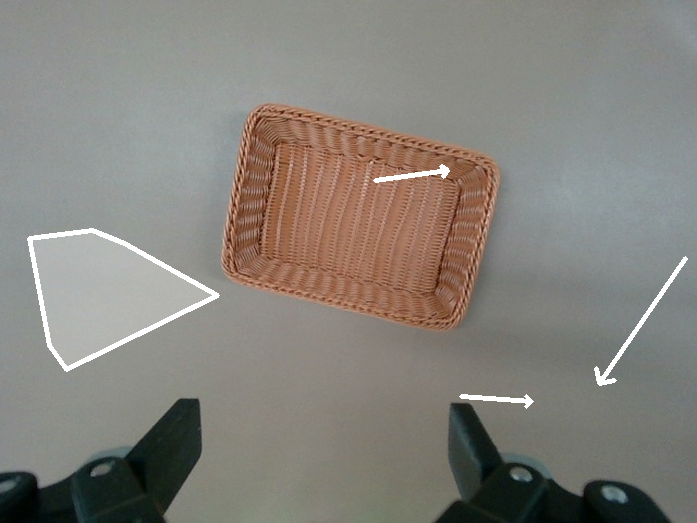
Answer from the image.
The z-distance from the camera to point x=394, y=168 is 60.8 cm.
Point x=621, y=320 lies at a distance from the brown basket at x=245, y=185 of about 59.0 cm.
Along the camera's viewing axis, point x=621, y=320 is 63.7 cm out.
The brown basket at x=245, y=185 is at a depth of 56.9 cm.
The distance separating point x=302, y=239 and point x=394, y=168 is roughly 17.0 cm.
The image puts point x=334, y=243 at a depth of 62.6 cm.
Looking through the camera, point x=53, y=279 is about 64.9 cm away.
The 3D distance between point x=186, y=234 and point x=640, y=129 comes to 67.9 cm.
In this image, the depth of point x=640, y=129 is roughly 59.7 cm.
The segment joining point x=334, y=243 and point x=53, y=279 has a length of 44.1 cm.
